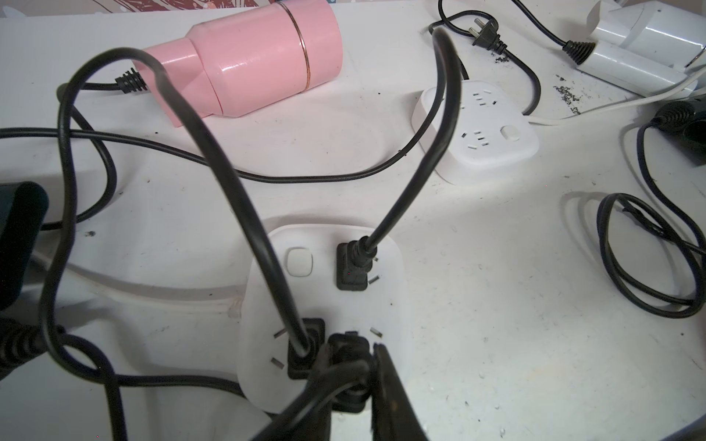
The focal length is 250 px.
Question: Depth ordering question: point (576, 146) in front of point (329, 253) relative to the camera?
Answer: no

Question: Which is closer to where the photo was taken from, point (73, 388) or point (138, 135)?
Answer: point (73, 388)

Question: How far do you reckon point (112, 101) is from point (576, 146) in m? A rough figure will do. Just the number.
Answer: 0.47

